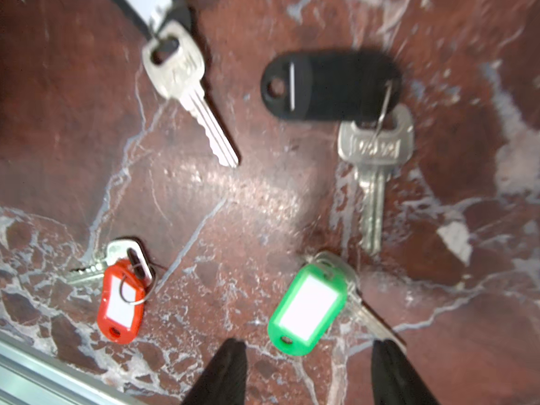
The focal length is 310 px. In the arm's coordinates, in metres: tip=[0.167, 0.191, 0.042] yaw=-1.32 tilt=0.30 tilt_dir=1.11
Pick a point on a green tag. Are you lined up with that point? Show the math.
Green tag: at (313, 303)
Spot straight below the gripper: (323, 301)
Error right in the picture ≈ -0.003 m
Error up in the picture ≈ -0.001 m
Picture right, in the arm's axes = (cos(yaw), sin(yaw)) = (cos(-1.32), sin(-1.32)) = (0.248, -0.969)
Picture up, in the arm's axes = (-sin(yaw), cos(yaw)) = (0.969, 0.248)
Move = error right * picture right + error up * picture up = -0.003 * (0.248, -0.969) + (-0.001) * (0.969, 0.248) = (-0.002, 0.003) m
Target = tip + move = (0.167, 0.191) + (-0.002, 0.003) = (0.165, 0.194) m
Length of the move = sqrt((-0.002)^2 + 0.003^2) = 0.004 m
Lined up (within 0.02 m)? 0.004 < 0.02, so yes
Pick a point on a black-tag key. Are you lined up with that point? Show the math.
Black-tag key: at (334, 84)
Spot straight below the gripper: (323, 301)
Error right in the picture ≈ 0.001 m
Error up in the picture ≈ 0.073 m
Picture right, in the arm's axes = (cos(yaw), sin(yaw)) = (cos(-1.32), sin(-1.32)) = (0.248, -0.969)
Picture up, in the arm's axes = (-sin(yaw), cos(yaw)) = (0.969, 0.248)
Move = error right * picture right + error up * picture up = 0.001 * (0.248, -0.969) + 0.073 * (0.969, 0.248) = (0.071, 0.017) m
Target = tip + move = (0.167, 0.191) + (0.071, 0.017) = (0.238, 0.208) m
Length of the move = sqrt(0.071^2 + 0.017^2) = 0.073 m
Lined up (within 0.02 m)? 0.073 >= 0.02, so no
